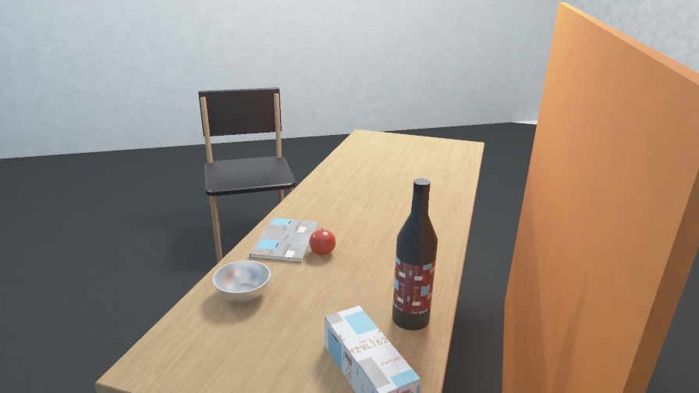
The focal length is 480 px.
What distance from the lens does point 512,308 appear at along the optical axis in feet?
6.167

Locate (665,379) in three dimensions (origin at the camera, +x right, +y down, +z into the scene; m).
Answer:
(1.227, 0.710, 1.874)

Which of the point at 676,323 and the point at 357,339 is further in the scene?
the point at 676,323

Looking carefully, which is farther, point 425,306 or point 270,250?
point 270,250

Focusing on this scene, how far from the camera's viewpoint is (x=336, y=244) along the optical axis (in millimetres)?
1243

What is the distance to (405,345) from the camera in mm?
907

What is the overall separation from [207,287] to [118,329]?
1.289 meters

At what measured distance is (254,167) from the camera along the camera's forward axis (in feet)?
8.523

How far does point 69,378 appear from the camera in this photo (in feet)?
6.031

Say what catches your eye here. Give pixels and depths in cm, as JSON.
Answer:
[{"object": "book", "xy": [285, 240], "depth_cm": 123.4}, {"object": "bottle", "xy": [415, 263], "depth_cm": 88.3}, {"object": "bowl", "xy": [242, 280], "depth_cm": 107.6}]

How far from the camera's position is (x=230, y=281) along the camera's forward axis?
3.491 feet

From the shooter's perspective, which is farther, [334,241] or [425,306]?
[334,241]

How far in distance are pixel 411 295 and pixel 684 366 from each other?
5.484 feet

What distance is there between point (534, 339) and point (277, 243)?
0.680 metres

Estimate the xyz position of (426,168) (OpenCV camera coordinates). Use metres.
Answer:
(0.276, -0.099, 1.734)

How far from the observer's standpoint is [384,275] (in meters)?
1.117

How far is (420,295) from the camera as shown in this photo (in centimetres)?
91.3

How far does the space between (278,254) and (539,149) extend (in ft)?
3.412
